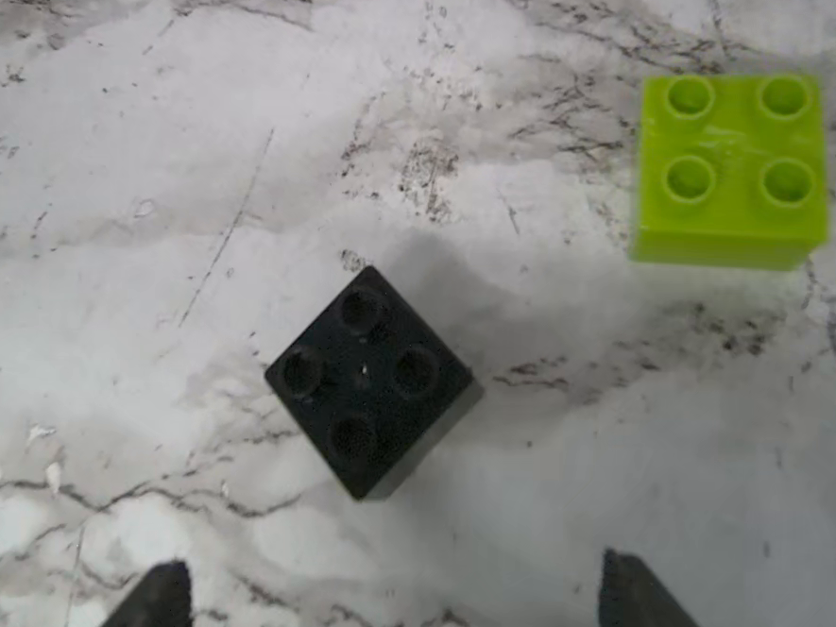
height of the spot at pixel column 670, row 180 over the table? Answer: 0.8 inches
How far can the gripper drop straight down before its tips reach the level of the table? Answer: 1.4 inches
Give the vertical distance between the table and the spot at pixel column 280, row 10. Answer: 0.0 inches
